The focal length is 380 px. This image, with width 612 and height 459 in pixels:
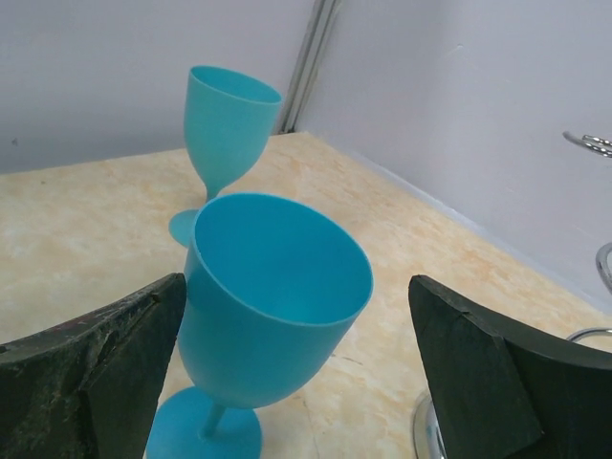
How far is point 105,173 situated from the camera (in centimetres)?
44.2

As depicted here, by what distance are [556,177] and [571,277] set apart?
0.551 feet

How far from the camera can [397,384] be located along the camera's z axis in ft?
1.087

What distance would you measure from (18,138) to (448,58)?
63.4 centimetres

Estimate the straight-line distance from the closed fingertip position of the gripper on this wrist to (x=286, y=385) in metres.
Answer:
0.046

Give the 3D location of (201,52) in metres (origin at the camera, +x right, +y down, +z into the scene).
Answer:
(-0.159, -0.274, 0.565)

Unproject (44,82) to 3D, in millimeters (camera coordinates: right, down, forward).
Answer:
(-301, -173, 427)

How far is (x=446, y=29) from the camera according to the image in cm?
61.1

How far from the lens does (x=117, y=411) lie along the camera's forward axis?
9.6 centimetres

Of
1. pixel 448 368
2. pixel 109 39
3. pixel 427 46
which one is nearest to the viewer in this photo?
pixel 448 368

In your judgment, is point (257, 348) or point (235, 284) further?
point (235, 284)

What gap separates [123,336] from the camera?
99mm

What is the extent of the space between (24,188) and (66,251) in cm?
10.5

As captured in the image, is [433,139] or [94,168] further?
[433,139]

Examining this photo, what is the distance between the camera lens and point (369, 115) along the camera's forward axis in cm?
73.8

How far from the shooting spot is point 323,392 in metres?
0.301

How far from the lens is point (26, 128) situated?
43.9cm

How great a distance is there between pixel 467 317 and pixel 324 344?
6.2cm

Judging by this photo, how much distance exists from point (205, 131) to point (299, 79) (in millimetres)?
510

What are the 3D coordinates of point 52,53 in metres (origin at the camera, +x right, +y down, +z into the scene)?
(-0.285, -0.202, 0.416)

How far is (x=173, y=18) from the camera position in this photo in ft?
1.643

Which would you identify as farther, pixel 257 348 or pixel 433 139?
pixel 433 139

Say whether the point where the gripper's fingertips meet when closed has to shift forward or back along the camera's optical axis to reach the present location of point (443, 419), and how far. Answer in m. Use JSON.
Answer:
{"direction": "back", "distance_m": 0.033}

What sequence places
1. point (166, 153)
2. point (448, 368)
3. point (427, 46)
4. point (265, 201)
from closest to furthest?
point (448, 368)
point (265, 201)
point (166, 153)
point (427, 46)

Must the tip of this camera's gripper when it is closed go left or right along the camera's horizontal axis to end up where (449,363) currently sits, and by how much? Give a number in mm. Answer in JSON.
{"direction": "right", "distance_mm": 46}

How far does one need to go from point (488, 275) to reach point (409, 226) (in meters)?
0.135

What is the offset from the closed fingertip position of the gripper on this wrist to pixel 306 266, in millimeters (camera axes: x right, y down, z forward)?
(4, -2, 53)
